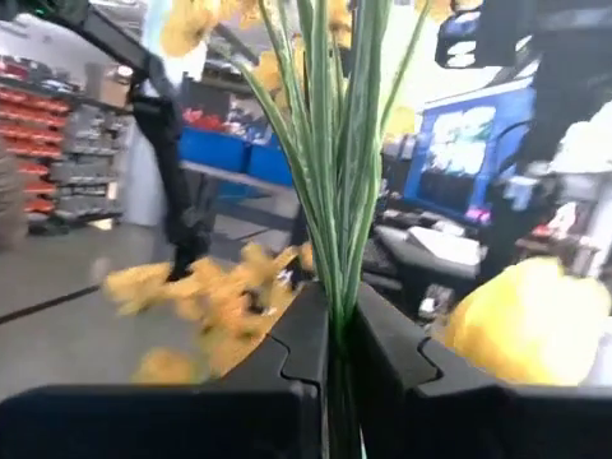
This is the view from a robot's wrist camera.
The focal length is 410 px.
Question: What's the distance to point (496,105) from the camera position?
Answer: 1.13m

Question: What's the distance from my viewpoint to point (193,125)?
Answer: 2.51m

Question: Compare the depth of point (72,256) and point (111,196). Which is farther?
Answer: Point (111,196)

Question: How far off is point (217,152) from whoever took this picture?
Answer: 2.49m

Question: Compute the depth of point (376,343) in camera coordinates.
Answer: 0.08m

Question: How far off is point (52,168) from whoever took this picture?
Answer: 3.55m

